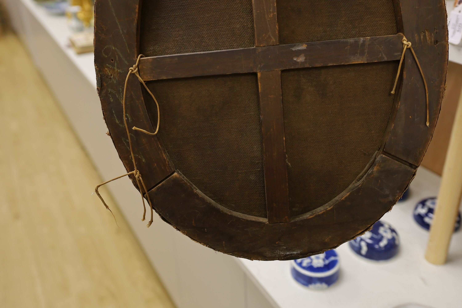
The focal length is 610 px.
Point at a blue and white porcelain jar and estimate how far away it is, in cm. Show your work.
Pixel: (377, 243)
Endpoints: (351, 249), (398, 237)
Apparent size = √((398 − 351)² + (249 − 237)²) = 49 px
Actual size ≈ 9.7 cm
Distance from the camera = focal length × actual size ÷ apparent size = 610 × 9.7 ÷ 49 = 120.8 cm
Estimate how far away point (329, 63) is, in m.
0.727
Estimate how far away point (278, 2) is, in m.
0.725
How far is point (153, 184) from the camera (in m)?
0.760
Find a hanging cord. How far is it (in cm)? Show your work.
Pixel: (128, 135)
Endpoints: (140, 54), (147, 226)
Apparent size = √((147 − 140)² + (226 − 54)²) = 172 px
Actual size ≈ 21.0 cm
Distance from the camera = focal length × actual size ÷ apparent size = 610 × 21.0 ÷ 172 = 74.5 cm
